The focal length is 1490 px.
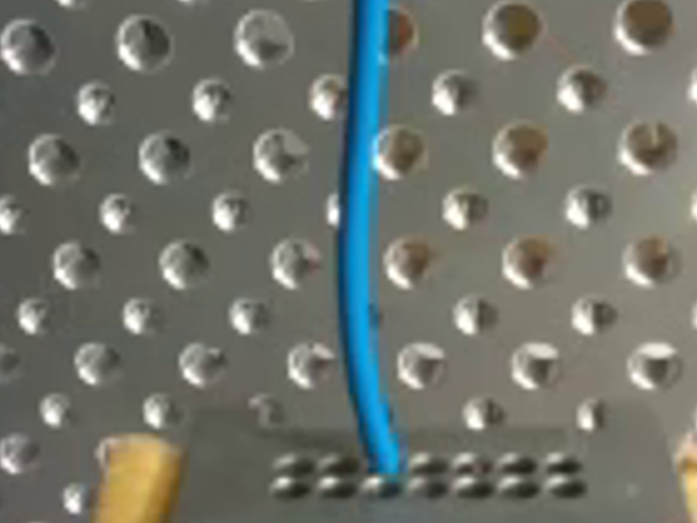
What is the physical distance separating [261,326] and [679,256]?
0.243 feet

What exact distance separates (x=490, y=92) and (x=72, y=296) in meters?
0.085

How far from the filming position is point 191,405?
0.900 ft

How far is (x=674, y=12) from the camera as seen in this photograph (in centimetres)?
22.4

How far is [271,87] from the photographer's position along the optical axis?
0.794ft

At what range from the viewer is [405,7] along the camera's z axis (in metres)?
0.232

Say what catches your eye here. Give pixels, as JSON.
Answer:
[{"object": "thin blue cable", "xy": [360, 87]}]

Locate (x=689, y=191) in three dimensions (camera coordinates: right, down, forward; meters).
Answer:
(0.054, -0.011, 0.236)

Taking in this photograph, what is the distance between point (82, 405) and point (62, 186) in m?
0.045

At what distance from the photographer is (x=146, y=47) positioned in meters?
0.247

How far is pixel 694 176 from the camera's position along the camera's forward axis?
0.771 feet

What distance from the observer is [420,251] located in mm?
254

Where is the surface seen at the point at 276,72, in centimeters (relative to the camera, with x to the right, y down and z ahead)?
(-1.2, -3.0, 24.1)

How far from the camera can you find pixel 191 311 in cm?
26.5
